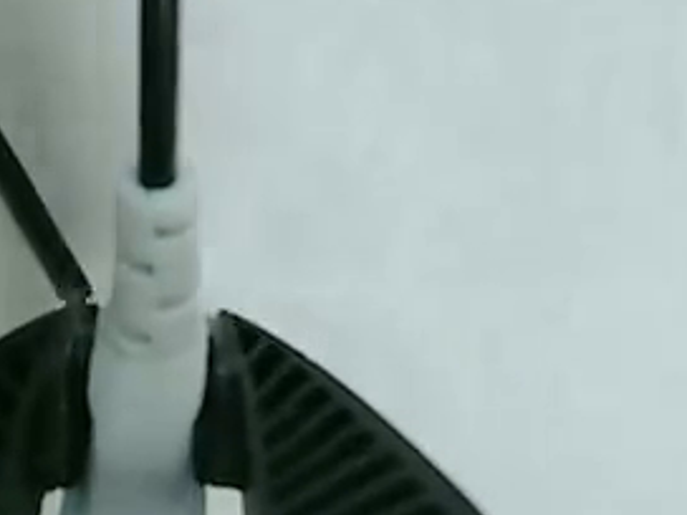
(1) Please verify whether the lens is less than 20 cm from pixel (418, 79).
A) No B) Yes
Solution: B
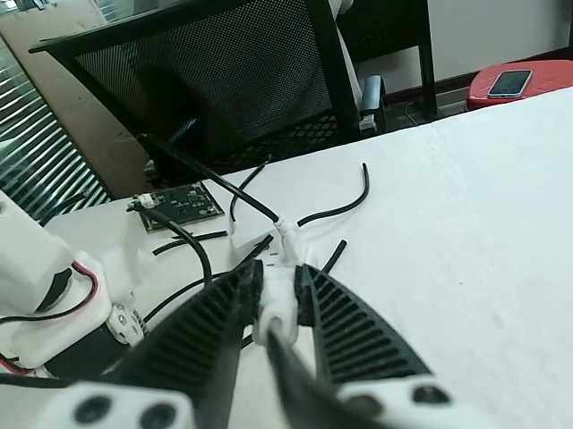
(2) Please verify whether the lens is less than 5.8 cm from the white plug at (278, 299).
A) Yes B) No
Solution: B
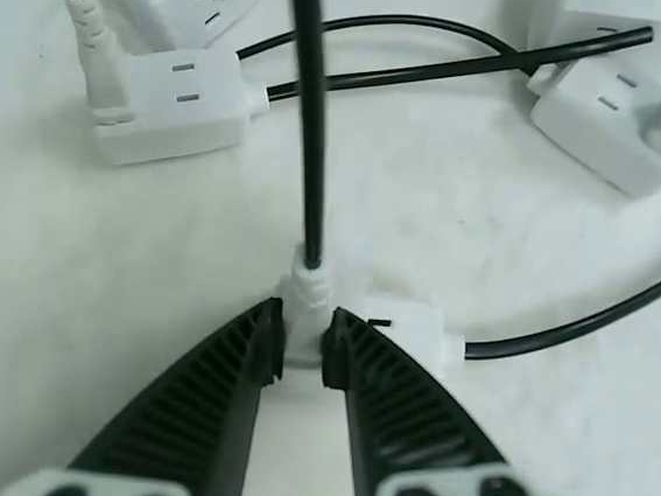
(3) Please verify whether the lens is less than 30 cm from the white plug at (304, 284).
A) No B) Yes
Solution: B
